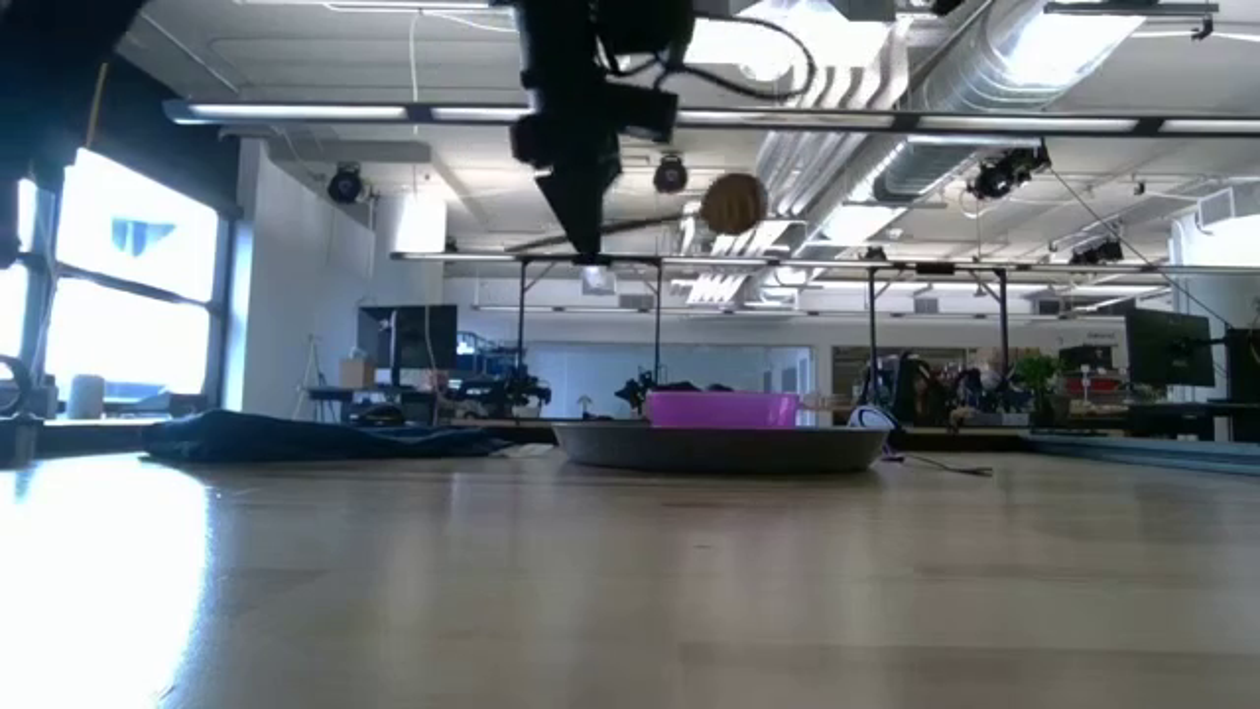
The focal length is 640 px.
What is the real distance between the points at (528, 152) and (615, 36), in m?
0.151
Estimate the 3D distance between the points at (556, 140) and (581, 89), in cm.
8.4
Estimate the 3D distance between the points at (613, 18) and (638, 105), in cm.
7.4
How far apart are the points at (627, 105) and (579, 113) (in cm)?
7.6
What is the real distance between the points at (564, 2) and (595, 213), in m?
0.150
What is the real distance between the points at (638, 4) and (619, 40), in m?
0.030
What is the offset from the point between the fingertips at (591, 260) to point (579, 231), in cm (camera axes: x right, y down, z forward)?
-0.8, -2.1, -1.5
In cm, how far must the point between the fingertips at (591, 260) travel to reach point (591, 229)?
2.7
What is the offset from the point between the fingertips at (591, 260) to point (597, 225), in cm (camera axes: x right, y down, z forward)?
0.6, -2.5, -1.6
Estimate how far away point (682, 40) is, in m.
0.505
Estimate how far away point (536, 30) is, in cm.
46.7
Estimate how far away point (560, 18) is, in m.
0.464
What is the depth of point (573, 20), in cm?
46.8
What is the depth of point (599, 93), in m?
0.470
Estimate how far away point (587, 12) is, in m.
0.477
